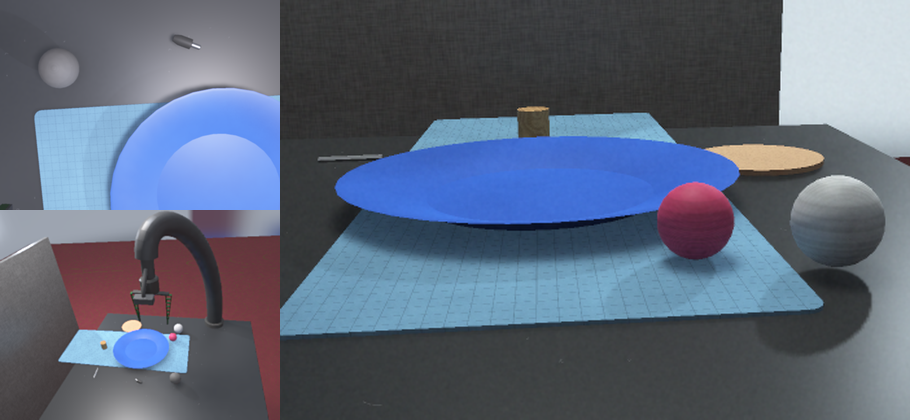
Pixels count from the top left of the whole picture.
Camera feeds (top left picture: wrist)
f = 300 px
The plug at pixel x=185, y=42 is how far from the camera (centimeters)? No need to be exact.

Roughly 33 cm.

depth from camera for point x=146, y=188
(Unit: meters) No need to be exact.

Approximately 0.35 m.

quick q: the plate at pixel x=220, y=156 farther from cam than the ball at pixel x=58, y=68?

yes

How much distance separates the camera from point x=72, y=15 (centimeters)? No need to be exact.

Roughly 34 cm.

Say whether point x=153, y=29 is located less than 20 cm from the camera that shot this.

no

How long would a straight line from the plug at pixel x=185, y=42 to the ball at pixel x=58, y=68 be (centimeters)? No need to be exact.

They're about 14 cm apart.

